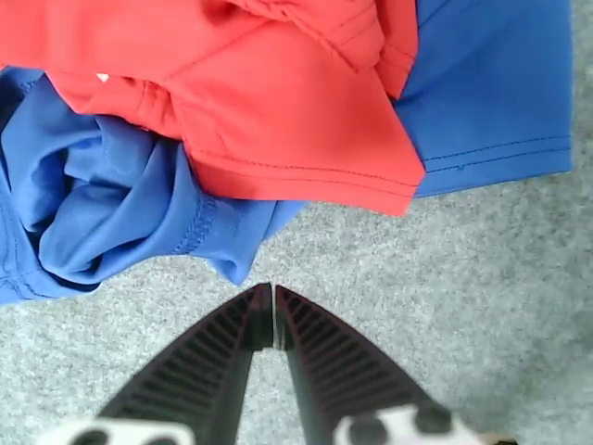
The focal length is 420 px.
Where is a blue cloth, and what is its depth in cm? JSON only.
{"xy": [483, 108], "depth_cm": 19.0}
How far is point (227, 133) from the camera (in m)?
0.155
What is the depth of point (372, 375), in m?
0.086
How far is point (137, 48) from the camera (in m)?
0.142
